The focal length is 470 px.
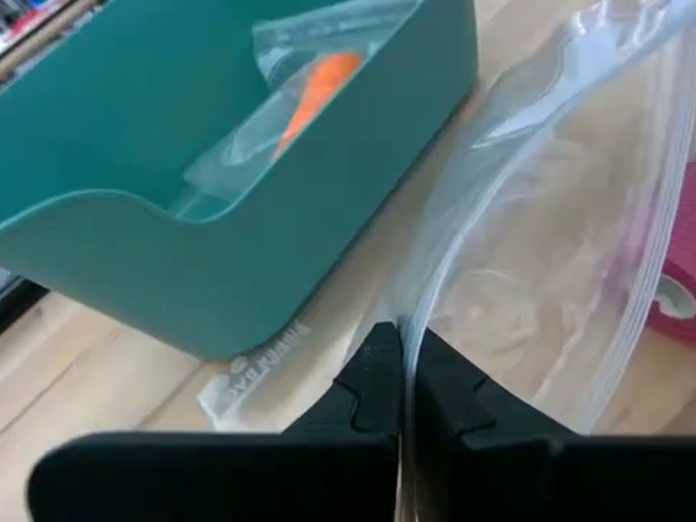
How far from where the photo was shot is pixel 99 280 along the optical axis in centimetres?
15.5

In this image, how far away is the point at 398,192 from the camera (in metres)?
0.256

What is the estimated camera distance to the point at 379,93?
20.7 centimetres

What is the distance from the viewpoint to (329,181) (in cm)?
20.4

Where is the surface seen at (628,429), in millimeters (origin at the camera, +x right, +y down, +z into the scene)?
(88, 53, 145)

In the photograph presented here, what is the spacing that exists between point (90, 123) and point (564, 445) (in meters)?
0.314

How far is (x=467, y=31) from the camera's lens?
0.830 ft

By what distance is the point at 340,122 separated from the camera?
0.194 meters

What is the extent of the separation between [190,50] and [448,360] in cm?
30.9

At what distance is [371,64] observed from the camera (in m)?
0.196

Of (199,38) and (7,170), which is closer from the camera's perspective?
(7,170)

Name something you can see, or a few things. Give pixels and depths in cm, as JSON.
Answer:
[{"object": "bag", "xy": [564, 276], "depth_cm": 18.7}, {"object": "teal bin", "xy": [225, 290], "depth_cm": 18.5}]

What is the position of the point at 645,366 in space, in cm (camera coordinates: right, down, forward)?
(10.0, 3.5, 15.5)

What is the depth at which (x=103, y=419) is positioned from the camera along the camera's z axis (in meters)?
0.239

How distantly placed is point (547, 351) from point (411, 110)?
0.430ft

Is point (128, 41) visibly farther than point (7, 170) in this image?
Yes

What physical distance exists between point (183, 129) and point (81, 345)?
0.507 ft

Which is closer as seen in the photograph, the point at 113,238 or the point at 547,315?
the point at 113,238
